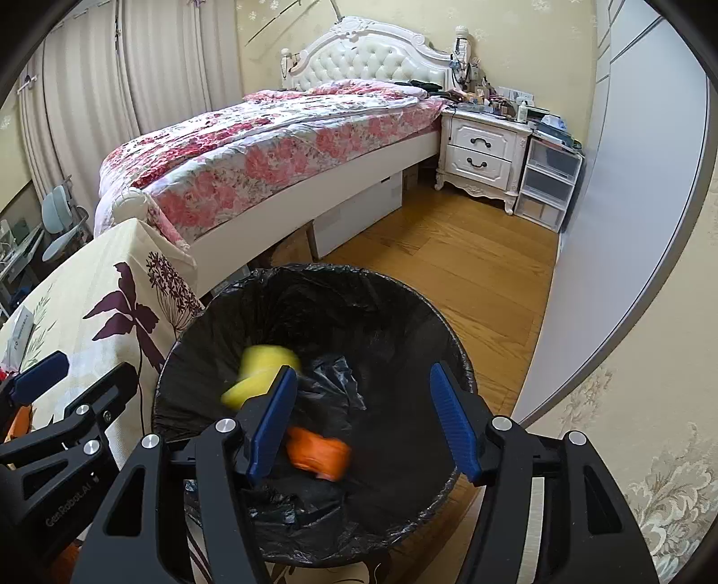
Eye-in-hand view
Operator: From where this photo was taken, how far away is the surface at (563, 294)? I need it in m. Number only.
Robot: 0.731
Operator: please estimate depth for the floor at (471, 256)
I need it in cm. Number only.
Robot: 118.7
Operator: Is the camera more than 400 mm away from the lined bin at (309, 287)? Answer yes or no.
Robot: No
